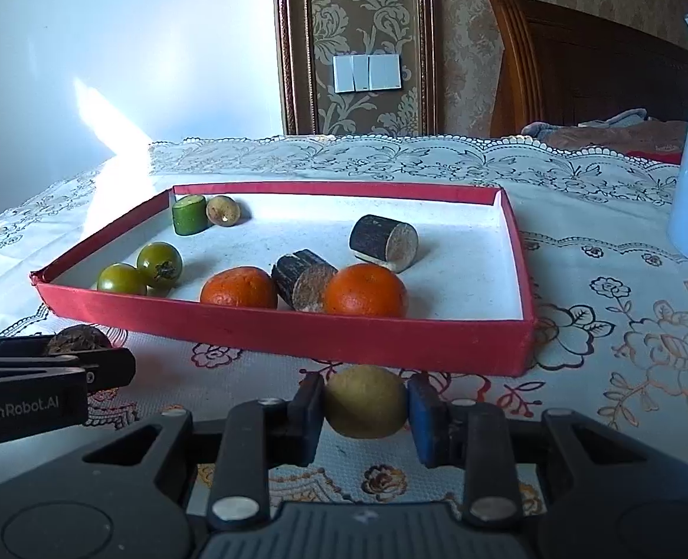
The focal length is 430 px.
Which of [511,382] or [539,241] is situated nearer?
[511,382]

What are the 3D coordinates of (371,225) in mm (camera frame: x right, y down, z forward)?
(18, -35, 284)

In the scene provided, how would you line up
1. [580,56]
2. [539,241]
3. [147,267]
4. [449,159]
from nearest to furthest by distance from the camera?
1. [147,267]
2. [539,241]
3. [449,159]
4. [580,56]

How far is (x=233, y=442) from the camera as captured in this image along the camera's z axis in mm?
77

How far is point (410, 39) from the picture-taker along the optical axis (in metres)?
0.96

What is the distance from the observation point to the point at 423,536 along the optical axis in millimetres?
51

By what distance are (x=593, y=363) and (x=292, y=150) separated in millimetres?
550

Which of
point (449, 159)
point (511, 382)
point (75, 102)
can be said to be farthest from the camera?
point (75, 102)

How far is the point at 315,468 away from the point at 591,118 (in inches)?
56.89

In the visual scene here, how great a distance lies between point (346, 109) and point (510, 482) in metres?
1.02

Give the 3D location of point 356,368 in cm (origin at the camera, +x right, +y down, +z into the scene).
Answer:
(0.4, 2.8, 13.8)

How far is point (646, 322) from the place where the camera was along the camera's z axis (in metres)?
0.22

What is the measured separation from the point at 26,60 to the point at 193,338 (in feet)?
3.10

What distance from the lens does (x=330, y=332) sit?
0.21 meters

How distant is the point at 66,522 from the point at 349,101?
1036 millimetres

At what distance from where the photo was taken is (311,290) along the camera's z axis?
0.24m

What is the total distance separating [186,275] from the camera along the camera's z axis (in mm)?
313

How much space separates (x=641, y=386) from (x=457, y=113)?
112.1cm

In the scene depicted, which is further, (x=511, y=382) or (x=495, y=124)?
(x=495, y=124)

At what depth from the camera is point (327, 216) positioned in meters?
0.38

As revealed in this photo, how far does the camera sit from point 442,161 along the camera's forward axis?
544 mm

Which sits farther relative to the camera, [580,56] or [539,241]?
[580,56]

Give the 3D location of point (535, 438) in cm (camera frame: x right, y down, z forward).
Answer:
(3.9, 3.3, 8.0)
